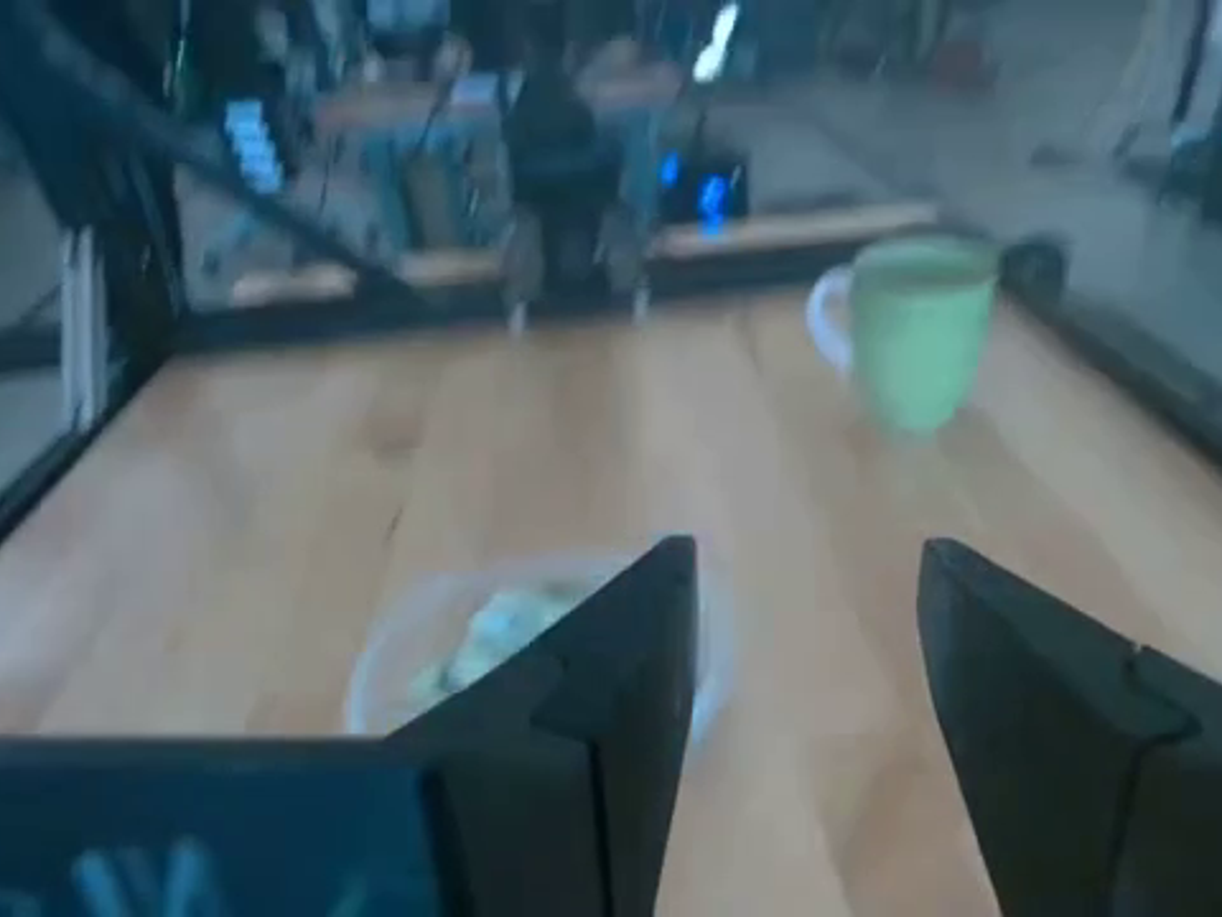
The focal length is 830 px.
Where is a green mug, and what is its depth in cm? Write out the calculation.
Pixel: (917, 281)
Edges: (877, 418), (913, 238)
Apparent size = sqrt((913 - 877)^2 + (418 - 238)^2) = 184 px
Real size: about 11.6 cm
Depth = focal length * real size / apparent size = 830 * 11.6 / 184 = 52.3 cm
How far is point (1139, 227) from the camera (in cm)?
338.0
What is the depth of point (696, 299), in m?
0.742
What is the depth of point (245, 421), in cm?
59.2
